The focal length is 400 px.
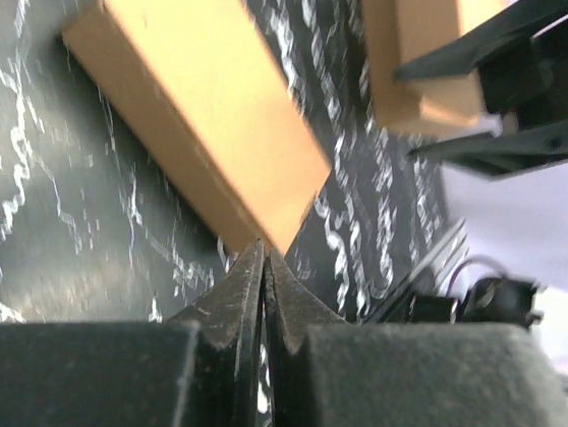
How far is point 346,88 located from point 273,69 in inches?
8.07

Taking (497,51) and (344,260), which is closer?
(497,51)

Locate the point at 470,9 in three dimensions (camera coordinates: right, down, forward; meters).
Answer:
(0.191, -0.209, 0.408)

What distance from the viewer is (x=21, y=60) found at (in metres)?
0.193

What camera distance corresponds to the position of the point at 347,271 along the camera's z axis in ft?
1.431

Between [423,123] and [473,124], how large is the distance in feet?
0.608

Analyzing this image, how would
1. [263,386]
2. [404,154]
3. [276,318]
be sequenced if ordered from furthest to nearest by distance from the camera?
1. [404,154]
2. [263,386]
3. [276,318]

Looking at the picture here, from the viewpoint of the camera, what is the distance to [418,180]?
0.620 m

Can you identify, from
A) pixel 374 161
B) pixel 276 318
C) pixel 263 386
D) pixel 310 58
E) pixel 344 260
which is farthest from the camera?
pixel 374 161

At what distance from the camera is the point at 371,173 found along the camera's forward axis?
491 millimetres

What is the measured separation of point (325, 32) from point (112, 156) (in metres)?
0.293

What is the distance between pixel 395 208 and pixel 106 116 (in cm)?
40.9

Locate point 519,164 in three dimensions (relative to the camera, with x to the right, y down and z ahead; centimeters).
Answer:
(16.3, -3.4, 27.9)

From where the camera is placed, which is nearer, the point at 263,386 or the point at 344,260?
the point at 263,386

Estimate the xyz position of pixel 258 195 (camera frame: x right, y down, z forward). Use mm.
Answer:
(-16, -12, 251)

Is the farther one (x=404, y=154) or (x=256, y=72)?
(x=404, y=154)

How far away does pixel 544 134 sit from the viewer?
0.796ft

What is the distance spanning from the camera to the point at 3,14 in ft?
0.613

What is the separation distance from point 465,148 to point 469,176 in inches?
20.24

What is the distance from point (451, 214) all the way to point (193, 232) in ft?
2.046

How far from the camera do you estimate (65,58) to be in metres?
0.210

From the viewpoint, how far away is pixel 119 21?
18.1 centimetres

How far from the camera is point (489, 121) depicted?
26.77 inches
